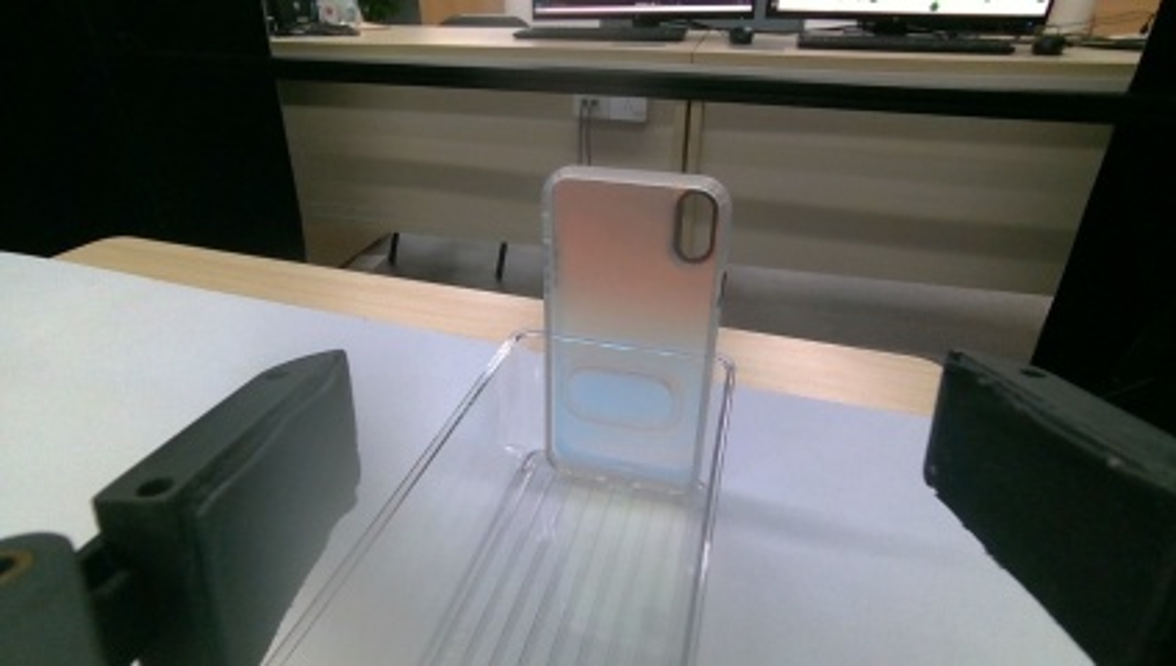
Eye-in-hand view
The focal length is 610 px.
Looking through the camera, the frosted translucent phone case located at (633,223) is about 9in away.
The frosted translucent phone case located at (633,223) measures 3in across.
